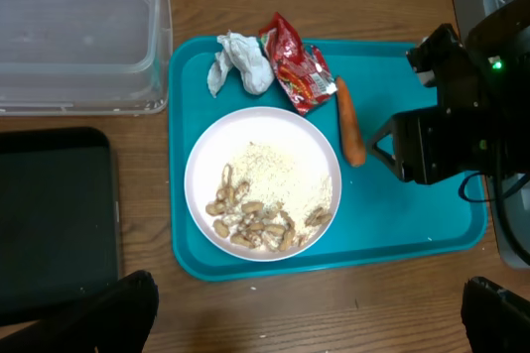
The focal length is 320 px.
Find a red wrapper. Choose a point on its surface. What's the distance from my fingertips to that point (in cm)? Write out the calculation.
Where the fingertips would meet: at (307, 289), depth ≈ 9.5 cm
Red wrapper: at (300, 65), depth ≈ 42.8 cm
Forward = object depth - fingertip depth = 42.8 - 9.5 = 33.3 cm
Right of the fingertips ≈ -1.3 cm
Down from the fingertips ≈ -17.9 cm
Total distance = √(forward² + right² + down²) = √(33.3² + (-1.3)² + (-17.9)²) = 37.8 cm
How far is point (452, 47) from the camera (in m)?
0.276
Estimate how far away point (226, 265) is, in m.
0.373
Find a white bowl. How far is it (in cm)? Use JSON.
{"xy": [255, 124], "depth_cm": 40.4}
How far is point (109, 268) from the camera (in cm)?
34.7
